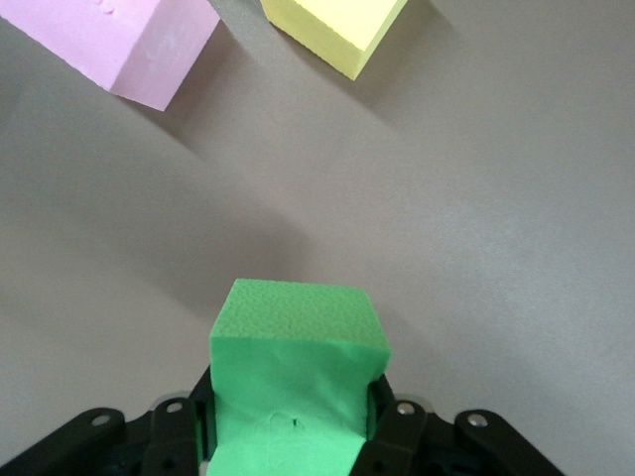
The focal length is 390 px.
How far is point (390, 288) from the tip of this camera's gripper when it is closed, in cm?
10.3

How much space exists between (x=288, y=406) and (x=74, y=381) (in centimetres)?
21.1

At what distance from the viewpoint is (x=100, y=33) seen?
166 mm

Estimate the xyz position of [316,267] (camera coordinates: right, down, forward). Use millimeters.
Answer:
(-3, 16, 243)

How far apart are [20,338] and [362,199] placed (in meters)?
0.25

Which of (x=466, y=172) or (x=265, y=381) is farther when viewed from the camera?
(x=466, y=172)

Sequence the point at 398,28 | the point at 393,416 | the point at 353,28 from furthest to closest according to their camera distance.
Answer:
the point at 398,28 → the point at 353,28 → the point at 393,416

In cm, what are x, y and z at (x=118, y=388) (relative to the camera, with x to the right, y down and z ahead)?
(-13.9, 10.0, 26.2)

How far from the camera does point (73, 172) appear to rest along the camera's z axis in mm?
236

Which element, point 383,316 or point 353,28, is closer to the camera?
point 353,28

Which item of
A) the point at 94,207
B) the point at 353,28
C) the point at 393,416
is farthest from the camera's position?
the point at 94,207

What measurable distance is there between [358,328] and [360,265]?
10.9 centimetres

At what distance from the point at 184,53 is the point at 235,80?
0.03m

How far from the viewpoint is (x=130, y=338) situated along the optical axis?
25.5 centimetres

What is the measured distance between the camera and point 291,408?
0.421 feet

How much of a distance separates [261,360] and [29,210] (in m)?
0.21

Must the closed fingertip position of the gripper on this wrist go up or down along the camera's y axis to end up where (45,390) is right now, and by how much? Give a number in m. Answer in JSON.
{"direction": "down", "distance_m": 0.040}

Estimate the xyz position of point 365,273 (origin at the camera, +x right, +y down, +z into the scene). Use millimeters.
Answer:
(28, 20, 243)

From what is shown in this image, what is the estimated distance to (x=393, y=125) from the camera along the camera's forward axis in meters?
0.23

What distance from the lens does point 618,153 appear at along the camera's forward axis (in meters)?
0.23

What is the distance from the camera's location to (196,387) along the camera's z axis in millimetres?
130

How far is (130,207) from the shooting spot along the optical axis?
23.9cm

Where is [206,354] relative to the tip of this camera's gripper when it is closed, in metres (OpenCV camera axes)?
(-0.066, 0.013, 0.092)

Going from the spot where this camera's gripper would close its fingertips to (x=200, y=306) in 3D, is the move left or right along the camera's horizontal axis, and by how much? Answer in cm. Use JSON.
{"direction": "left", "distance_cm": 6.8}

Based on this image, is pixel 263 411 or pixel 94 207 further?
pixel 94 207

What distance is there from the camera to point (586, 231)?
0.771 feet

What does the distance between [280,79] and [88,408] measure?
10.04 inches
